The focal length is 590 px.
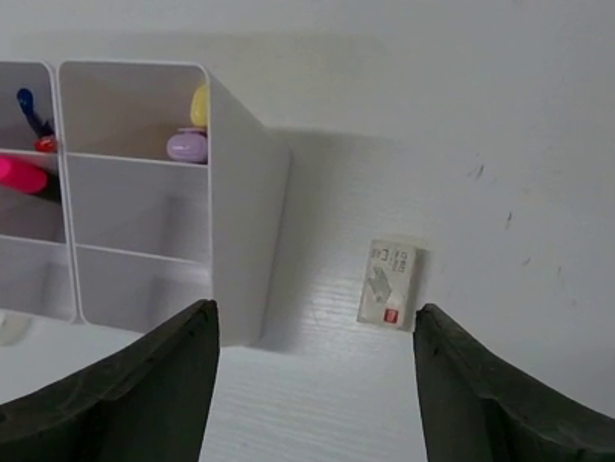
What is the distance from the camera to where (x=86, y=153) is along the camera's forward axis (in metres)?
0.358

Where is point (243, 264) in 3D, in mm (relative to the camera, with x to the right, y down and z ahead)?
(-39, 21, 365)

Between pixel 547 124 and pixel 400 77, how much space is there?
10.4 centimetres

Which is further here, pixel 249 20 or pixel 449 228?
pixel 249 20

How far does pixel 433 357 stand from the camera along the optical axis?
0.387 ft

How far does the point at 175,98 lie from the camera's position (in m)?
0.351

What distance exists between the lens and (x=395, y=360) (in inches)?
14.86

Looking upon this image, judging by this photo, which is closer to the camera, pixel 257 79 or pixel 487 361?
pixel 487 361

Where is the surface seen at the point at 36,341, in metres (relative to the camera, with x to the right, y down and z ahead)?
(-0.210, 0.086, 0.467)

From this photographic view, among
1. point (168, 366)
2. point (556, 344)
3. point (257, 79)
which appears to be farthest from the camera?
point (257, 79)

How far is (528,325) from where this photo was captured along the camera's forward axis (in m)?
0.355

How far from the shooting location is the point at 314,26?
0.436 meters

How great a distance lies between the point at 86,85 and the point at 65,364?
0.221 metres

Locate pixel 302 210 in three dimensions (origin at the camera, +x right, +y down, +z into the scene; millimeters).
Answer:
(-3, -14, 415)

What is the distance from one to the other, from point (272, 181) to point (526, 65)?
0.184 m

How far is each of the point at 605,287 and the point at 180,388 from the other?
306 mm

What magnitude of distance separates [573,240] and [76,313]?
12.25 inches

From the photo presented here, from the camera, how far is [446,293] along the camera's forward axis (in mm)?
374

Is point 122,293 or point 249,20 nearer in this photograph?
point 122,293

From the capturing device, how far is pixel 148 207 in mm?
414

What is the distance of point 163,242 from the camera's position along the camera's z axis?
435mm

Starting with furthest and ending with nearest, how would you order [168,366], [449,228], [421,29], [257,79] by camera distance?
[257,79] > [421,29] > [449,228] > [168,366]
